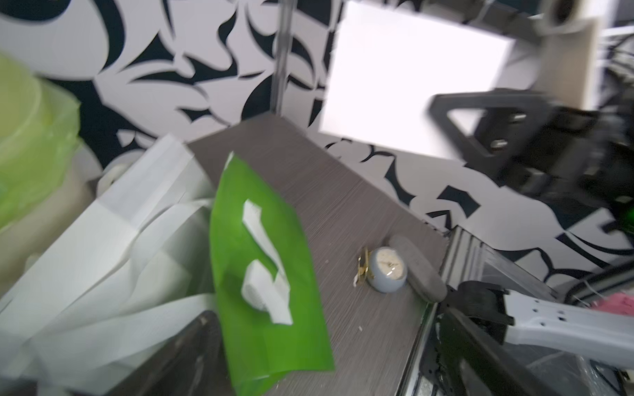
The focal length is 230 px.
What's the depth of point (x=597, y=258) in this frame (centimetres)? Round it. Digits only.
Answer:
51
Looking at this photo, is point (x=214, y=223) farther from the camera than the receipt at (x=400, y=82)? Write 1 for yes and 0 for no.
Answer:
1
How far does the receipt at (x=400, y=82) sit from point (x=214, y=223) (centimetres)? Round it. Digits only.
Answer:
21
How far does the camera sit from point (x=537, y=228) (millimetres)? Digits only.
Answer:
561
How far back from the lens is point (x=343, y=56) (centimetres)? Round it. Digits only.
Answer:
17
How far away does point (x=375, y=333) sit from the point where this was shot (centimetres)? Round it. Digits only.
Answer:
45
